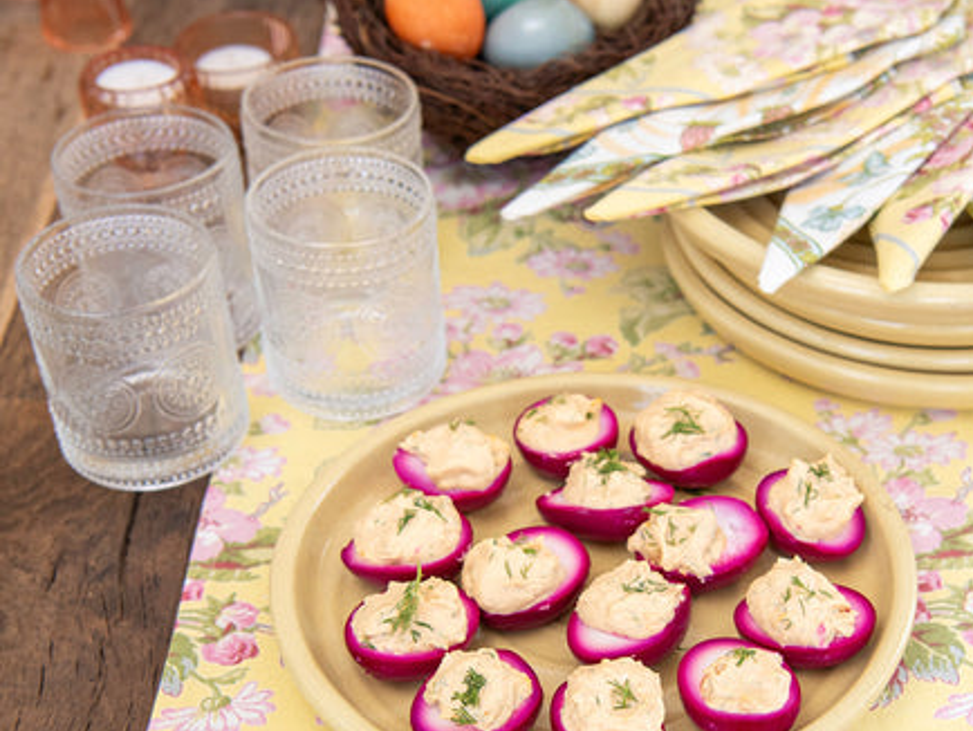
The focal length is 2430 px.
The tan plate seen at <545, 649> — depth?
973 mm

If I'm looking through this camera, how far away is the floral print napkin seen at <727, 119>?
1084 mm

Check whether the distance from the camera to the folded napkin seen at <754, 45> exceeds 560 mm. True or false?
true

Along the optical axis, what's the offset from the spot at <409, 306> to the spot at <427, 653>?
-145 mm

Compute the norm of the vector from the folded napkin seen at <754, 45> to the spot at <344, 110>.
199 mm

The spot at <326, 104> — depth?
1159 mm

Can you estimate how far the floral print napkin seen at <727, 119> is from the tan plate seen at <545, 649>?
269 mm

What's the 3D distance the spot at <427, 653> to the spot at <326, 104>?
340 mm

